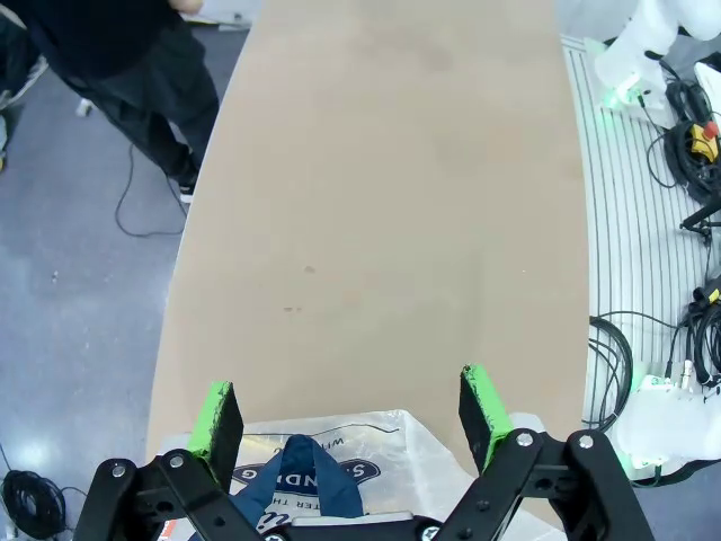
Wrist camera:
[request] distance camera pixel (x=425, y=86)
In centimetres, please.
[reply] about 61.1cm
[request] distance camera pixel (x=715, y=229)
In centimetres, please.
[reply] about 65.6cm
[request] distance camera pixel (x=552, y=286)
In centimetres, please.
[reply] about 55.1cm
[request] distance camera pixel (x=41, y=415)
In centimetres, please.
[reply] about 79.4cm
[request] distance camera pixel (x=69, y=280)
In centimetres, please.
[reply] about 88.8cm
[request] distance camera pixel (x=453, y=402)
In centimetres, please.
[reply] about 50.9cm
